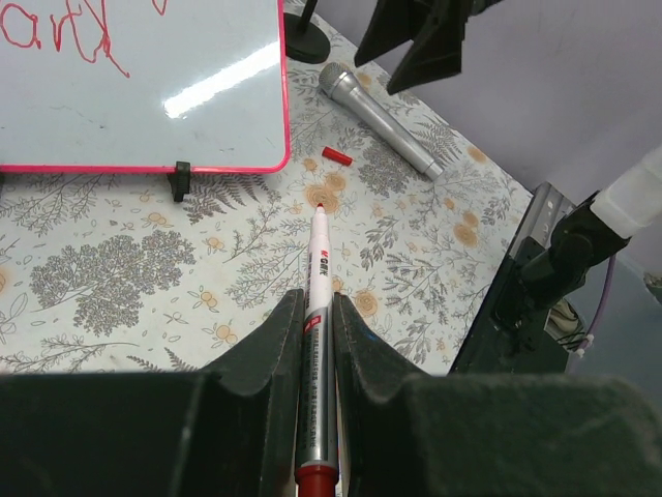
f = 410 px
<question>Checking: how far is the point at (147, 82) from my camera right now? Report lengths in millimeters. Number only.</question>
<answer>378</answer>
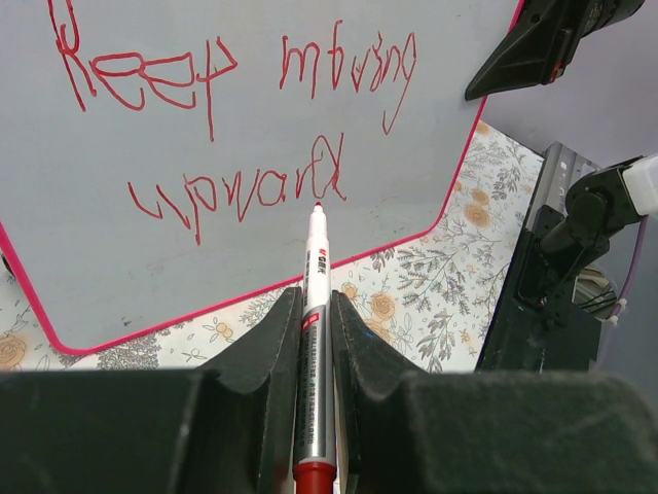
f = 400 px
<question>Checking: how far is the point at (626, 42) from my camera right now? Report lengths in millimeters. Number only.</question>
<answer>587</answer>
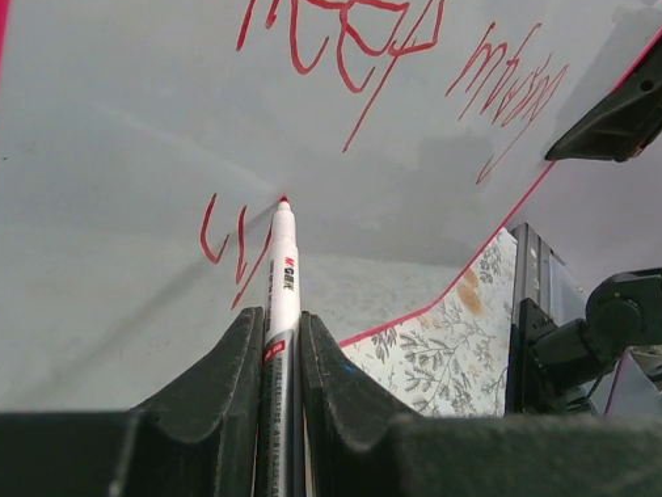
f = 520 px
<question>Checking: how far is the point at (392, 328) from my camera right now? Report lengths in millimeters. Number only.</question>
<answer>443</answer>
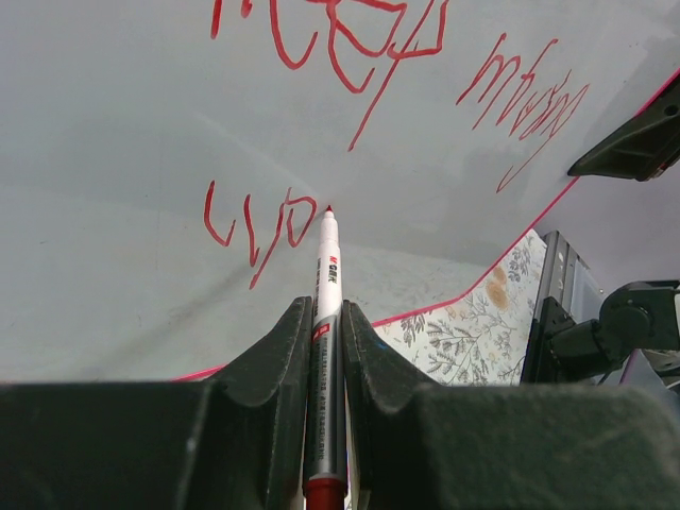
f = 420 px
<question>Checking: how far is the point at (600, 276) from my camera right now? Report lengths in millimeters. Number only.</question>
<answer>740</answer>
